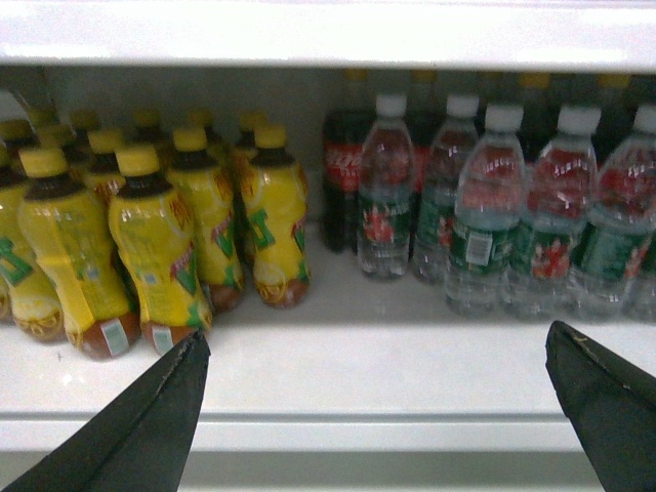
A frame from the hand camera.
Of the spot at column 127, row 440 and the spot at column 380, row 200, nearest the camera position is the spot at column 127, row 440.
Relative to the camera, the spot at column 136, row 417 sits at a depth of 7 centimeters.
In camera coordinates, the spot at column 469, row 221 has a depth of 41 centimeters.
